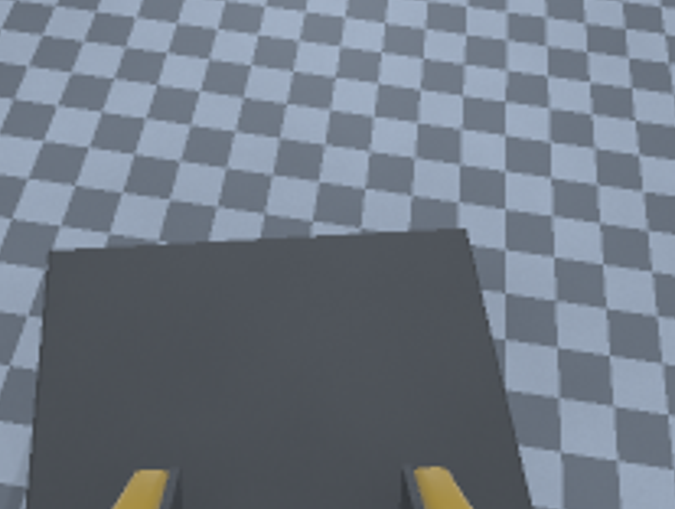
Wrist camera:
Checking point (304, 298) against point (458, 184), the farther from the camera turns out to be point (458, 184).
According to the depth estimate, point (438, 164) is 15.8cm from the camera.
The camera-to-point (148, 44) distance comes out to 16.8cm.
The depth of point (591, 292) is 14.6cm.
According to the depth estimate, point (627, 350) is 14.1cm from the camera.
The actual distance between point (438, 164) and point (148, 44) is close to 7.5cm.
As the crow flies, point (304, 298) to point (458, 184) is 5.6cm.
